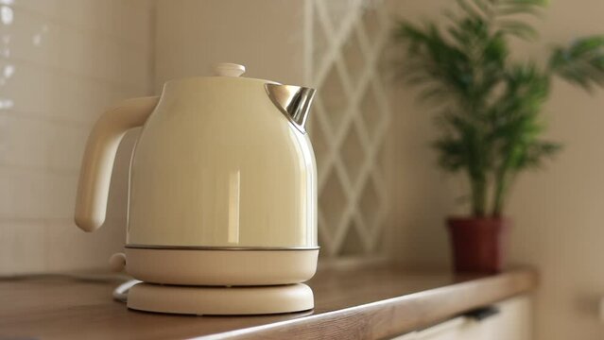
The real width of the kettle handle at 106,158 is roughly 28mm.
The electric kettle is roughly 213mm across.
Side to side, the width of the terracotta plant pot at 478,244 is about 103mm.
